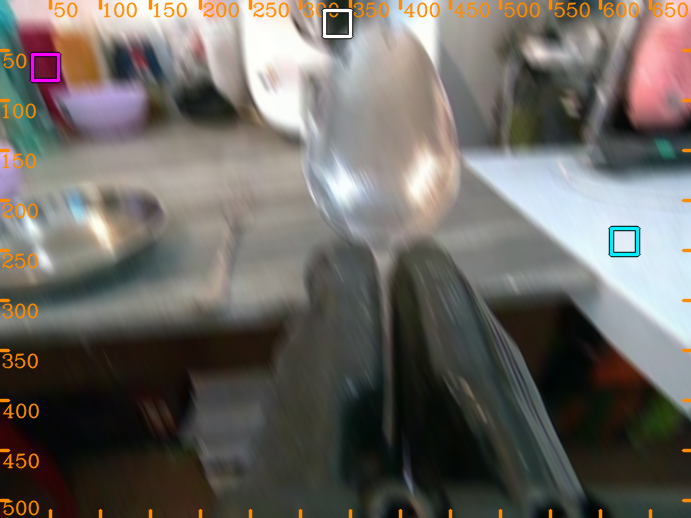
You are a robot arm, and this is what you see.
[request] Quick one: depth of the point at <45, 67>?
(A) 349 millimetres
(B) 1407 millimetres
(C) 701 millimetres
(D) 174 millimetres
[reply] C
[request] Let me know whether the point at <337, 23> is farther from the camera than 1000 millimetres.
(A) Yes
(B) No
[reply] B
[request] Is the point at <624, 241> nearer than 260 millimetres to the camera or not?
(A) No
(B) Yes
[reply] A
